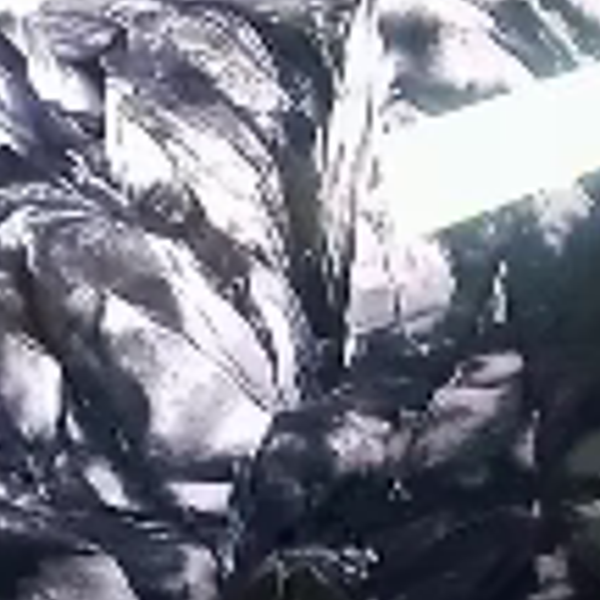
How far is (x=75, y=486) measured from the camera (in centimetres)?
43.9

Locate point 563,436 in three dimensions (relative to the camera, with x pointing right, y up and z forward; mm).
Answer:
(105, -54, 533)

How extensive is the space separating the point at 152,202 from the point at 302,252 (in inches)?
2.33

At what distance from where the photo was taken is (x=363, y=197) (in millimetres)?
483

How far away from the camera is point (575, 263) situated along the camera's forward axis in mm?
530

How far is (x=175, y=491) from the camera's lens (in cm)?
45.5

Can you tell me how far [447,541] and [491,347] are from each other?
77 mm

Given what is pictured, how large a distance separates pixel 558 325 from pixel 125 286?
7.14 inches

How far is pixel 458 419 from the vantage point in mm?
508

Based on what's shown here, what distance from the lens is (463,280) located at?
0.51m

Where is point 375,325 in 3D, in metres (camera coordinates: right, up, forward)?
(0.027, -0.009, 0.489)

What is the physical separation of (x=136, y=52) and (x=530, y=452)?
0.720 feet

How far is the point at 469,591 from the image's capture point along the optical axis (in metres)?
0.52

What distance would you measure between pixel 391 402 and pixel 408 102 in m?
0.11

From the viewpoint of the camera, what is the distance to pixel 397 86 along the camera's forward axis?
0.48m

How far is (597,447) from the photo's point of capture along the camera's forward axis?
541mm

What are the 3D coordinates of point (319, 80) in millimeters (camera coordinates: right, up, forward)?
(7, 76, 471)

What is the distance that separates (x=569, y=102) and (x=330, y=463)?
6.63 inches
